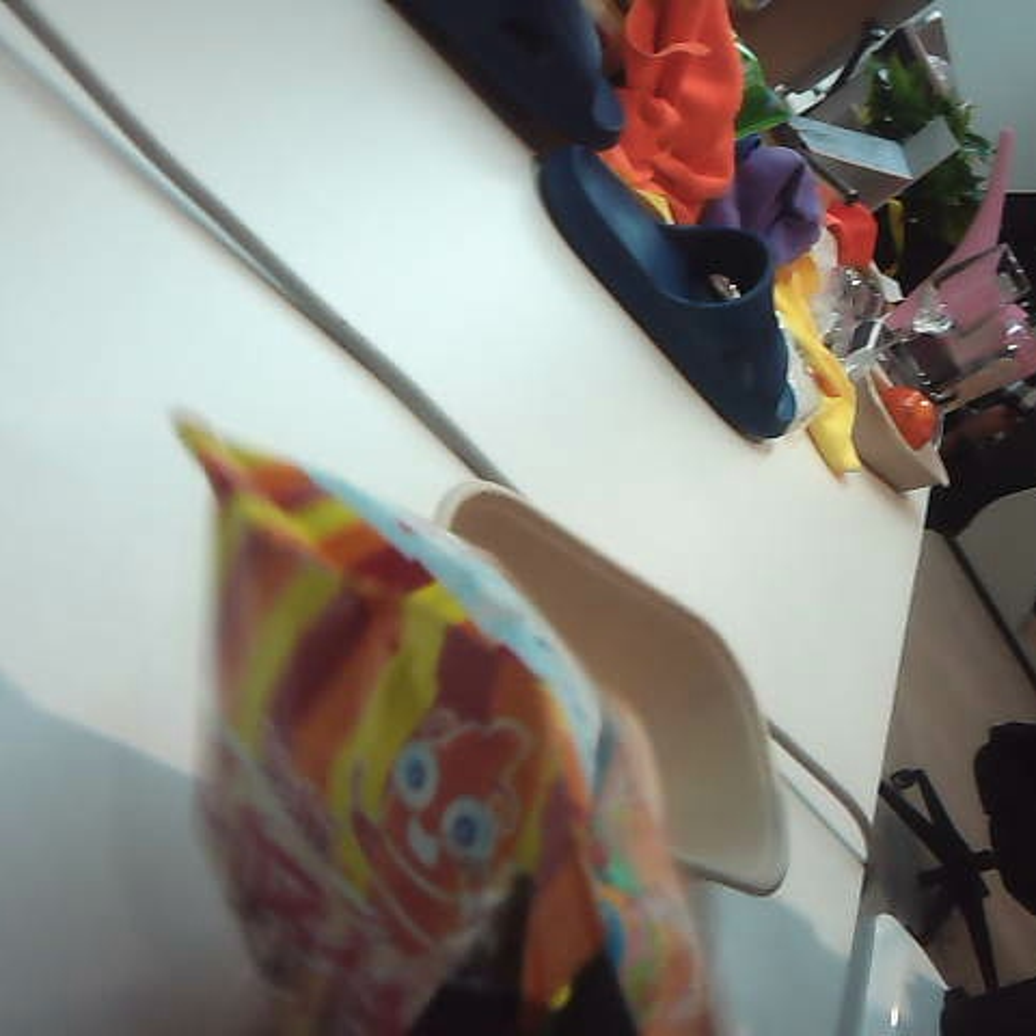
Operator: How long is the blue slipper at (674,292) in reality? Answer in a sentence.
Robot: Taking its longest dimension, the blue slipper at (674,292) measures about 9.1 in.
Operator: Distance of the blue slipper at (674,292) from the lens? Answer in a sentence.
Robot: The distance between the lens and the blue slipper at (674,292) is 26.3 in.
